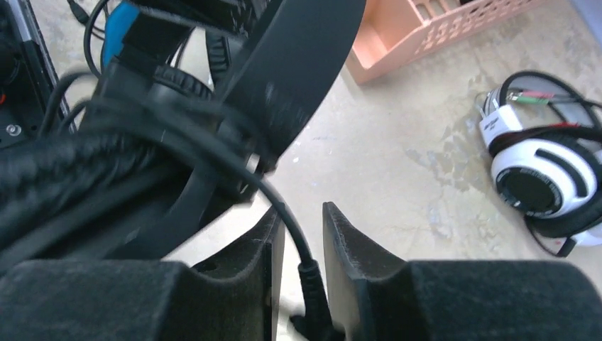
Suppose I mirror this picture across its vertical axis. Would the white-and-black headset then appear on the right or left?
=> Left.
Would a gripper nudging the white-and-black headset straight to the image's vertical midline push it right or left?
=> Left.
